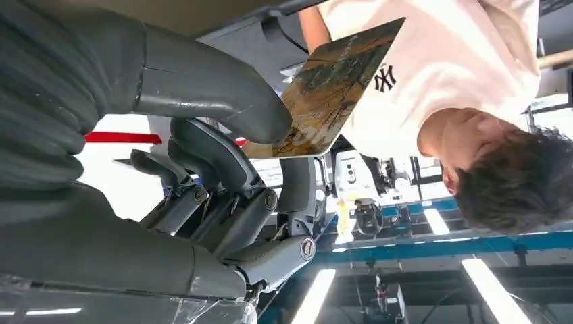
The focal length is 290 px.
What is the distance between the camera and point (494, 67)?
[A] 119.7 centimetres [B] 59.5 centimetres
[B]

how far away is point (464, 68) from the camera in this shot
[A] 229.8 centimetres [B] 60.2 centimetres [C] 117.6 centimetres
[B]

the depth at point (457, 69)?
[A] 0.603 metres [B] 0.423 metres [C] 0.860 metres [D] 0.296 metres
[A]

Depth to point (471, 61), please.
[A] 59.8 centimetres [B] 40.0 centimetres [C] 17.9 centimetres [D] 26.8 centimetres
[A]

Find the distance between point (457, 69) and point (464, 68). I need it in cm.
1.3 centimetres

